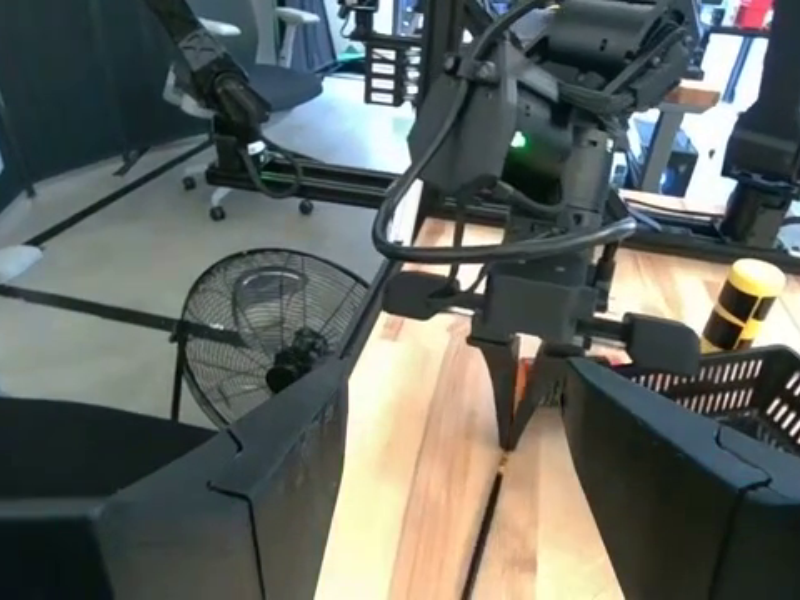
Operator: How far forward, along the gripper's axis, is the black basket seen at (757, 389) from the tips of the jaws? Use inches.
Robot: 9.0 in along the approach axis.
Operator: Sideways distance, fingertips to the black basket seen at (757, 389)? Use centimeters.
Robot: Roughly 22.3 cm right.
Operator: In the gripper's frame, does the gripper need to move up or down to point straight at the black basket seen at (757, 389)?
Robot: It's down.
